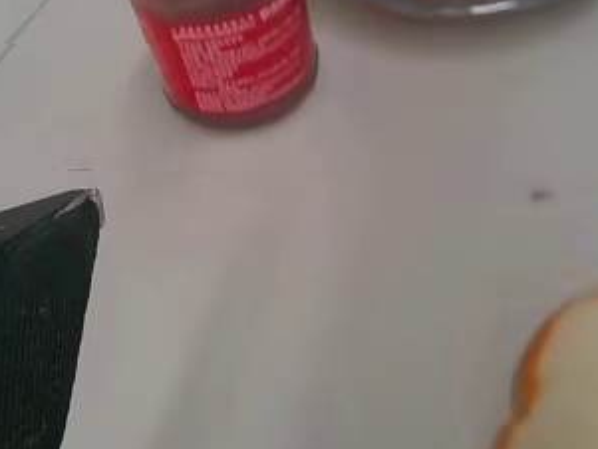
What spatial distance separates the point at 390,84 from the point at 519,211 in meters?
0.071

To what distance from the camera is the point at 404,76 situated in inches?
11.01

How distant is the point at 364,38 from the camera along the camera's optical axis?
296 mm

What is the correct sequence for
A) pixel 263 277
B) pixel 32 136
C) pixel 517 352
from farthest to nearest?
1. pixel 32 136
2. pixel 263 277
3. pixel 517 352

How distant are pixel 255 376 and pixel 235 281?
0.033 metres

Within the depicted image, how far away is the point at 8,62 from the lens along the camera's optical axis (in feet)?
1.066

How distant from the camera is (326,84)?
285mm

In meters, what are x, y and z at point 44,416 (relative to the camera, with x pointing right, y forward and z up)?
(-0.026, 0.084, -0.020)

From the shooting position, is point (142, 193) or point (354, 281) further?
point (142, 193)

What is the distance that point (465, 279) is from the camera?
0.224 meters

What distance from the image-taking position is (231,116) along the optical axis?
10.59 inches

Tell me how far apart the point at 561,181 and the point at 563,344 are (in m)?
0.061

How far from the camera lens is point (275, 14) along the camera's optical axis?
0.245m

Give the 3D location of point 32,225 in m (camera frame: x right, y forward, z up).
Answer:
(-0.028, 0.082, 0.000)

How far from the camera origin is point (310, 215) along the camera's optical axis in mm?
249

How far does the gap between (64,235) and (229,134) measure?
0.192 metres

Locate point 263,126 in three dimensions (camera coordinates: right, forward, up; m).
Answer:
(-0.013, 0.277, 0.035)

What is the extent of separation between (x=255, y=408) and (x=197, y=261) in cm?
5.3

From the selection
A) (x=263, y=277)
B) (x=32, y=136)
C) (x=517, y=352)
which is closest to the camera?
(x=517, y=352)

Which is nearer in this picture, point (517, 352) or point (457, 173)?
point (517, 352)

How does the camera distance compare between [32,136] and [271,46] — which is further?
[32,136]

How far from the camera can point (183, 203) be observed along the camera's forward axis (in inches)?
10.28
